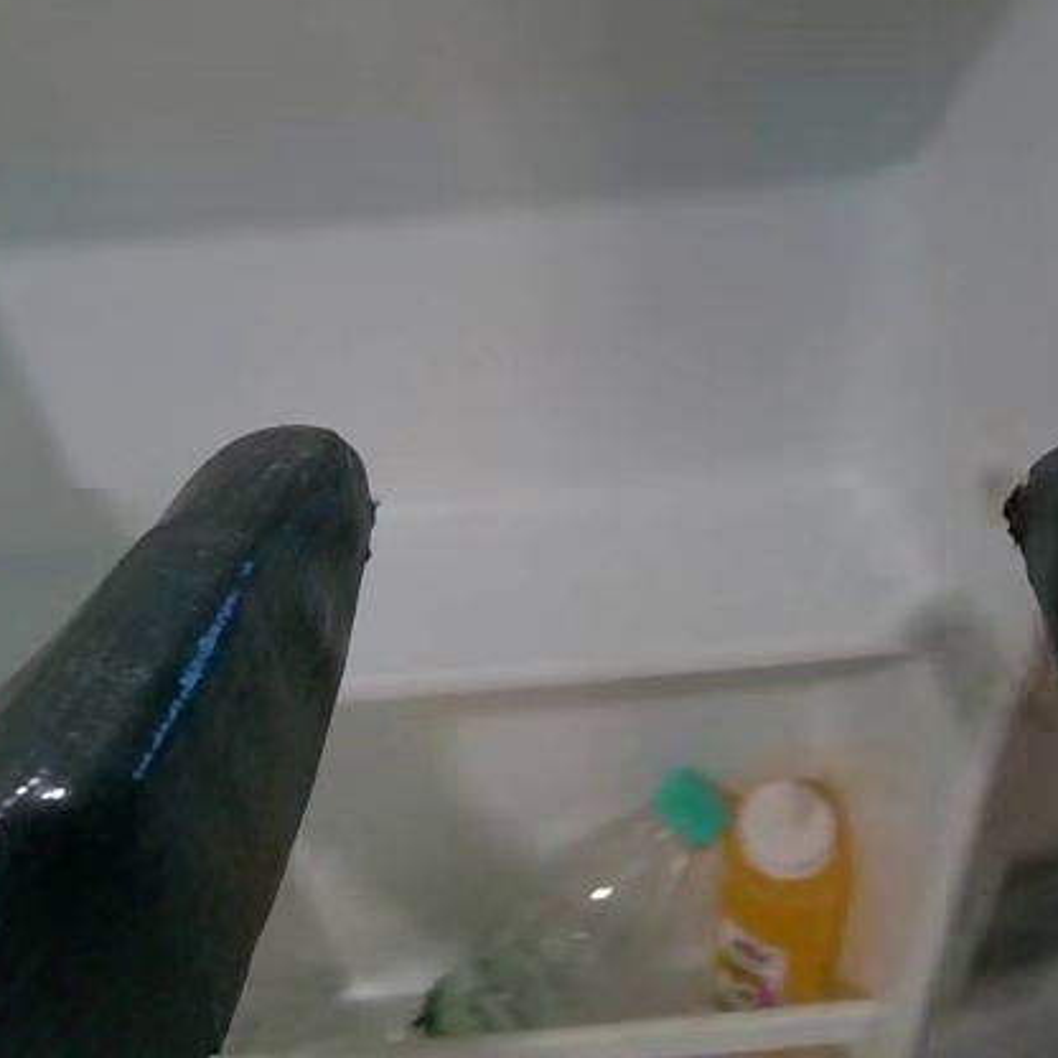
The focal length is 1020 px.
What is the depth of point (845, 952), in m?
0.43
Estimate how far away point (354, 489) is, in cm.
9.7
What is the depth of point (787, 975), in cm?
42.8
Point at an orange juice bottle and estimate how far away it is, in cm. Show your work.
Position in the image: (782, 893)
Edges: (720, 889), (853, 895)
Apparent size = √((853 − 720)² + (895 − 889)²) = 133 px
True size ≈ 5.4 cm
Distance = focal length × true size ÷ apparent size = 1020 × 5.4 ÷ 133 = 41.4 cm
